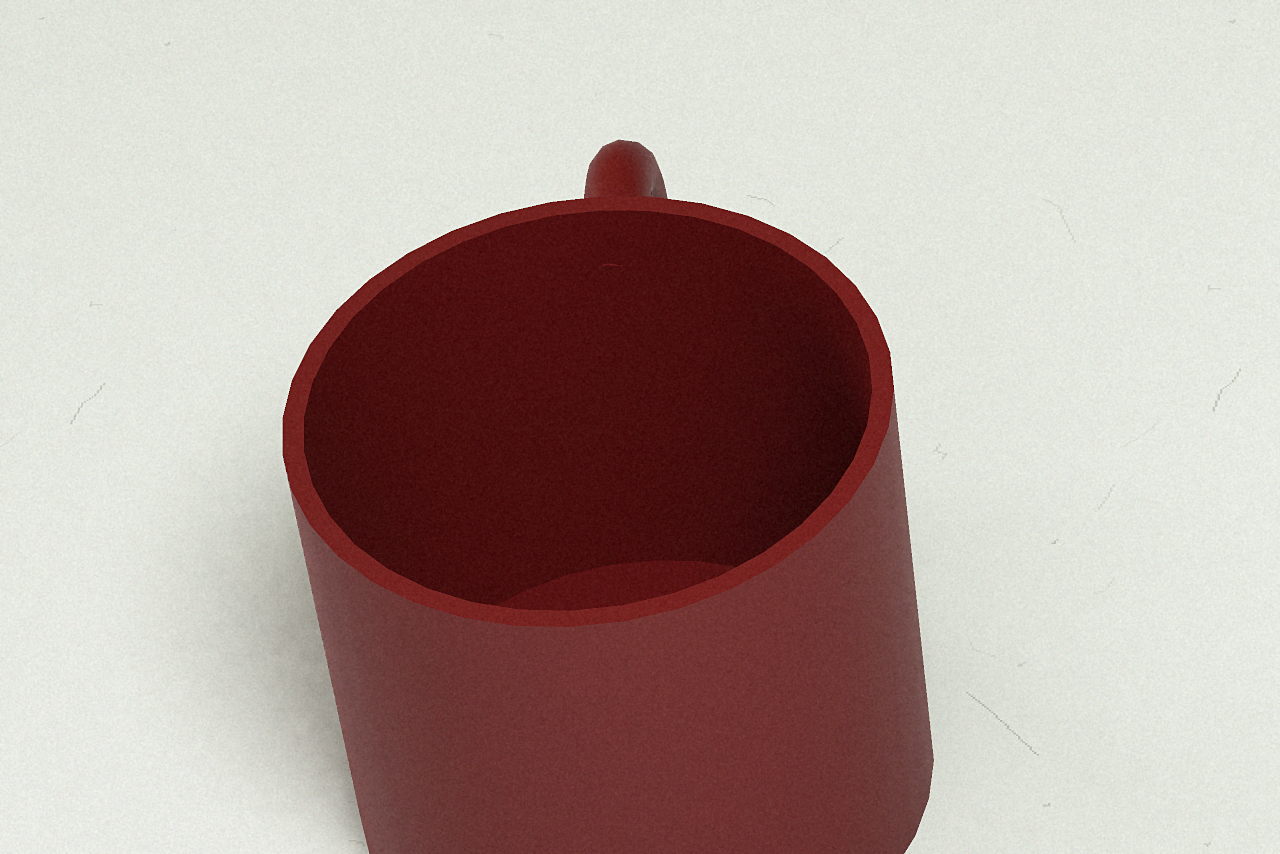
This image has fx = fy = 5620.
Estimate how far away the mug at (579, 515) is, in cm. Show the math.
Real span ≈ 8.3 cm
Opposite edges: (302, 545), (903, 481)
Span in pixels = √((903 − 302)² + (545 − 481)²) = 604 px
Depth = focal length × real span ÷ span in pixels = 5620 × 8.3 ÷ 604 = 77.2 cm
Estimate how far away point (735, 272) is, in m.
0.803
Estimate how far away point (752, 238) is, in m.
0.796
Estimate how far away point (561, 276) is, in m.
0.811
